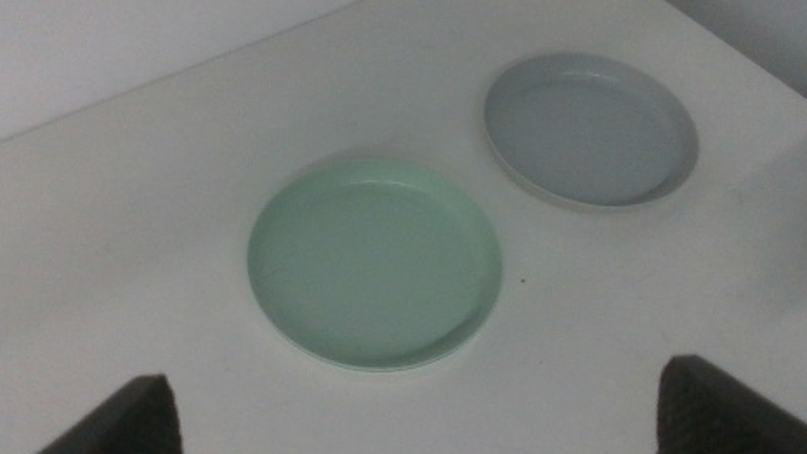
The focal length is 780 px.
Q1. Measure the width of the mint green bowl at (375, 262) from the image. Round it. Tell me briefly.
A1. Best guess: 19 centimeters.

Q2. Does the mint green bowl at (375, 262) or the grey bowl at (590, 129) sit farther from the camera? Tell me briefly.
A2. My answer is the grey bowl.

